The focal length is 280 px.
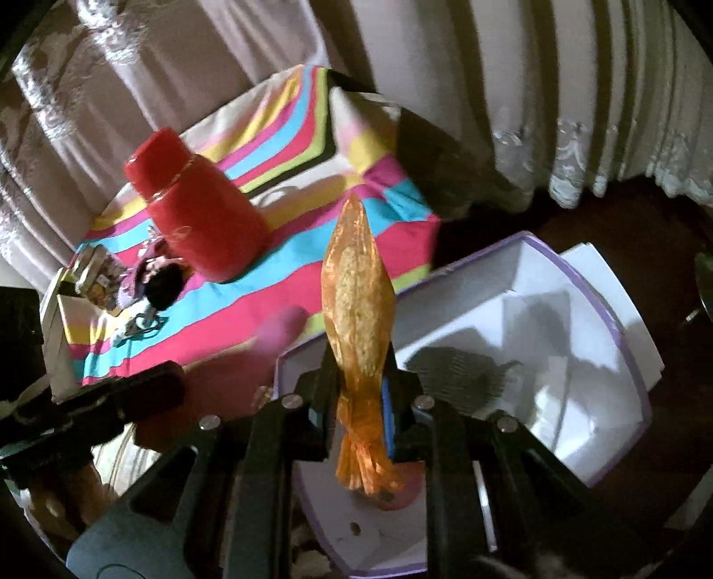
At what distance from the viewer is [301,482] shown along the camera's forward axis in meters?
0.201

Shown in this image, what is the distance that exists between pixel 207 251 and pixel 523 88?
2.562ft

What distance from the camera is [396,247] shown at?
1.021ft

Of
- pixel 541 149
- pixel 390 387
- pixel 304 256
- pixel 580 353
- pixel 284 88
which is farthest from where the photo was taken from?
pixel 541 149

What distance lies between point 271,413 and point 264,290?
29.6cm

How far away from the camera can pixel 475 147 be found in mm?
686

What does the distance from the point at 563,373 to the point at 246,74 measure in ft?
2.830

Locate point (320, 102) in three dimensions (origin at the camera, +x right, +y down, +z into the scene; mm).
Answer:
(-65, -316, 407)

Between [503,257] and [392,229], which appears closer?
[503,257]

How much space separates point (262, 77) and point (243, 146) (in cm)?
19.8

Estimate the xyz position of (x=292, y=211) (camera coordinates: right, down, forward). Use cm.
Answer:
(-10.4, -11.2, 42.0)

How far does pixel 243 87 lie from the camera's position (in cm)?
53.8

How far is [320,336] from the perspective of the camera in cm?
27.0

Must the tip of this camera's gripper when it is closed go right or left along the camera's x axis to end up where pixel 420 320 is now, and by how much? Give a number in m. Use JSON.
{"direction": "right", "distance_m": 0.068}

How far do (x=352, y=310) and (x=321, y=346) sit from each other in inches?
7.25

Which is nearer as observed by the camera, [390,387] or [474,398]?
[390,387]

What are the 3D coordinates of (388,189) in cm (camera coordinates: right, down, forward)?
(4.0, -12.2, 34.9)

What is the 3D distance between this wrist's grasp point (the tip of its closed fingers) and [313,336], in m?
0.148

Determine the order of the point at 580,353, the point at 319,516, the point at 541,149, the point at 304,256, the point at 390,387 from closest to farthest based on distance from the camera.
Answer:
1. the point at 390,387
2. the point at 319,516
3. the point at 580,353
4. the point at 304,256
5. the point at 541,149

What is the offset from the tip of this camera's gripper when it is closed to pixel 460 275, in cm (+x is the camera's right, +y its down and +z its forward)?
(10.4, -4.4, 14.1)

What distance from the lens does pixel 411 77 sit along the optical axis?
19.50 inches

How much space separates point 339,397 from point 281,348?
200 millimetres

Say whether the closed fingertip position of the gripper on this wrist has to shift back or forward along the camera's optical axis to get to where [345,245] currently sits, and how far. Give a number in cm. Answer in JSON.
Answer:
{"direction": "back", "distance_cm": 2.3}

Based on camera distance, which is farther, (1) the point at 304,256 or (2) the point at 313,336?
(1) the point at 304,256

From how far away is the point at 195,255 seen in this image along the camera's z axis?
1.085 feet

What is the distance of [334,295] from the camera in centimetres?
10.5

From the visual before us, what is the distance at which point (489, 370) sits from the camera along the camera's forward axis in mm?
265
